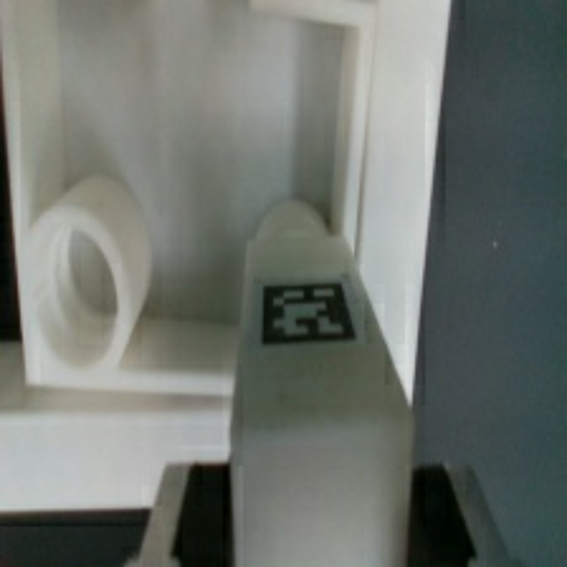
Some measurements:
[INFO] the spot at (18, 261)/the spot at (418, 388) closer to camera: The spot at (18, 261)
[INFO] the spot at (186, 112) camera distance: 14.0 cm
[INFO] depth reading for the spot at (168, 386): 13.1 cm
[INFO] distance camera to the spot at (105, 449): 13.0 cm
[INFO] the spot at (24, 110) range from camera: 11.4 cm
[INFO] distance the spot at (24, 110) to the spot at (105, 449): 6.2 cm
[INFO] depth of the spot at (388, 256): 12.5 cm
